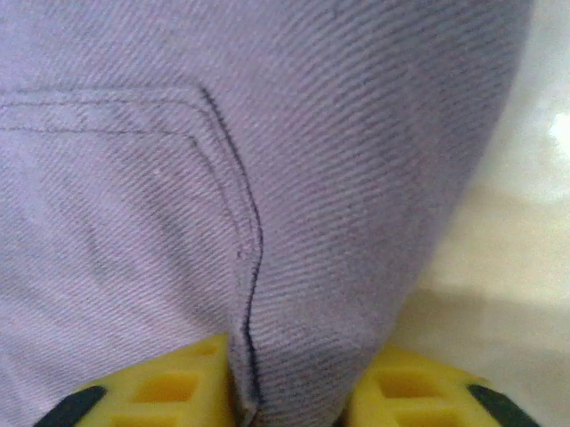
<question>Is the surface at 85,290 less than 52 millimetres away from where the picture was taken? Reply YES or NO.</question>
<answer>NO.</answer>
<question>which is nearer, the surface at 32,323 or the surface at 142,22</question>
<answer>The surface at 142,22.</answer>
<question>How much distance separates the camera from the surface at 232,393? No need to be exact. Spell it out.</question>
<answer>Seventy-four millimetres.</answer>
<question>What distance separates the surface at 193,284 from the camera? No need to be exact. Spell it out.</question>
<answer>Eighty-eight millimetres.</answer>
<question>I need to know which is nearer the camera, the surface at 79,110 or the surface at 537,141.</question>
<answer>The surface at 537,141.</answer>
